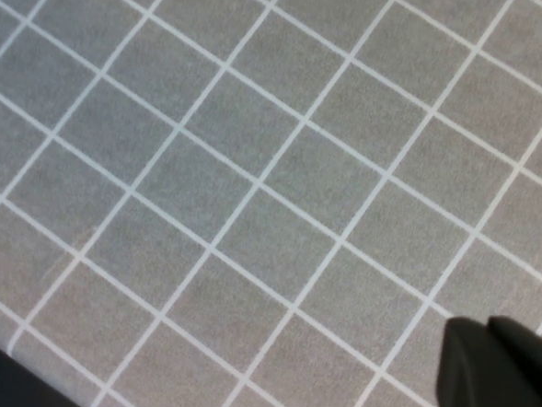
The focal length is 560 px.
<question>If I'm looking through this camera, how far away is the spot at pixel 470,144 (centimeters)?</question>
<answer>28.1 cm</answer>
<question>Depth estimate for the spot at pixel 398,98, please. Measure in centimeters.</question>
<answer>28.5 cm</answer>
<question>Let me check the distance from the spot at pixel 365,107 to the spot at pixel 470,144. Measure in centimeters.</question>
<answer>5.5 cm</answer>
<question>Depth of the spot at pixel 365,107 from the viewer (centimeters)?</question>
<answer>28.4 cm</answer>
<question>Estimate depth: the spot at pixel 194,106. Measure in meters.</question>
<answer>0.283 m</answer>
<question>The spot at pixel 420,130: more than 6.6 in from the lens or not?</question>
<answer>yes</answer>
